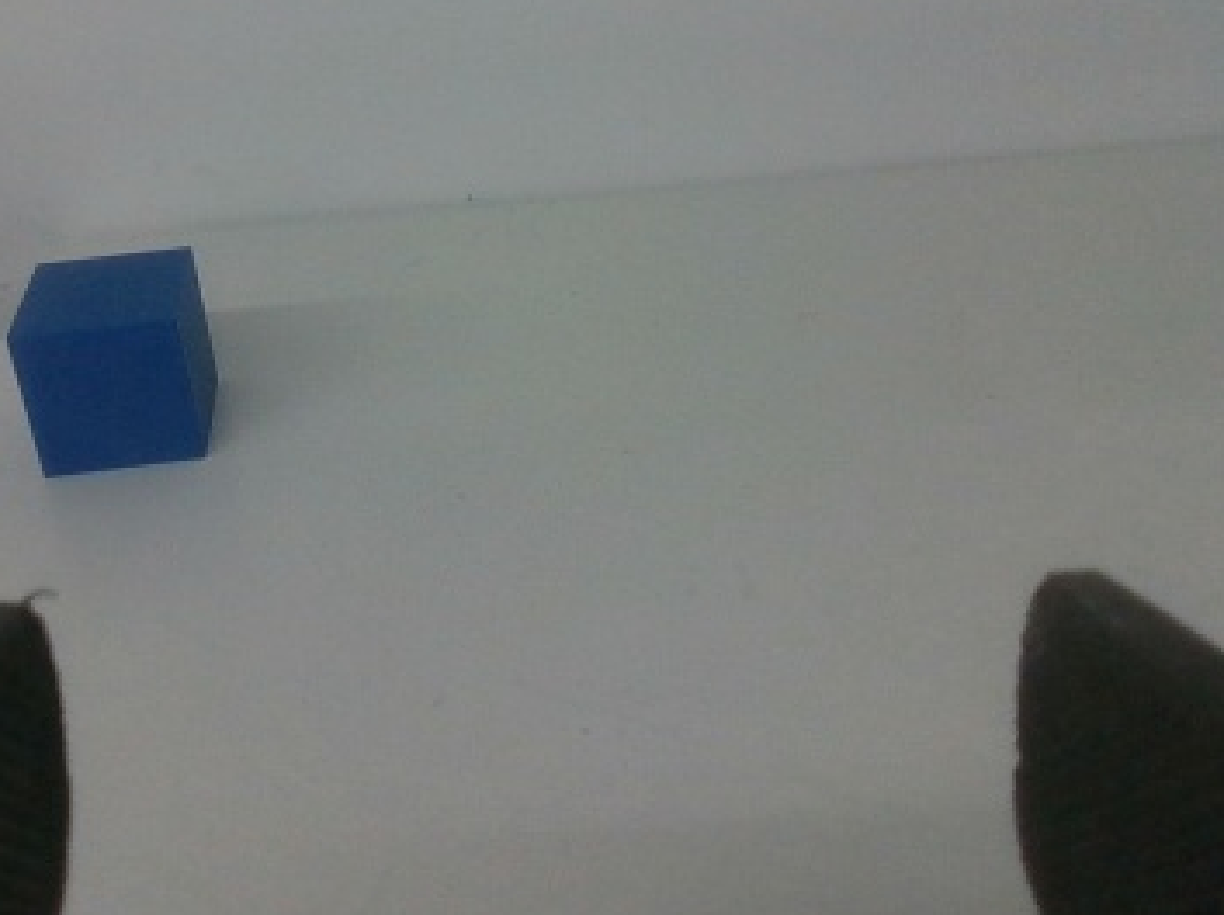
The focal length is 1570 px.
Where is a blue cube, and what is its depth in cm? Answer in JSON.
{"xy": [116, 369], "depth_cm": 47.0}
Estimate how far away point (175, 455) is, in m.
0.49
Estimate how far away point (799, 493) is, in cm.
44.4
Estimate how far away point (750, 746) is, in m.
0.36
